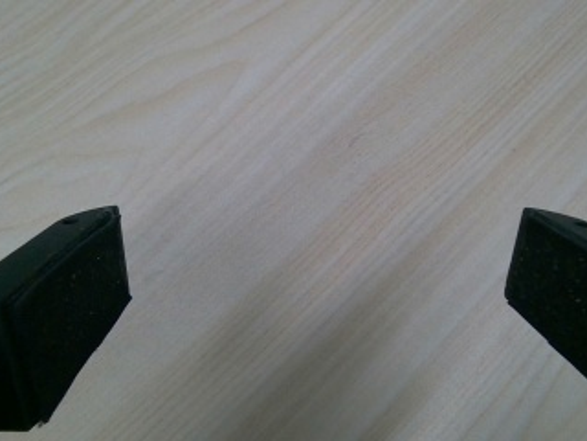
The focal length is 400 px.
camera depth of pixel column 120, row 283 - 9 centimeters
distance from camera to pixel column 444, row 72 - 17 centimeters
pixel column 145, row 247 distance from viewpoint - 15 centimeters
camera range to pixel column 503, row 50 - 18 centimeters
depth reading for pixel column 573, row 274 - 8 centimeters
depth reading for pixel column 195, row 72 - 17 centimeters
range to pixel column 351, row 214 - 15 centimeters
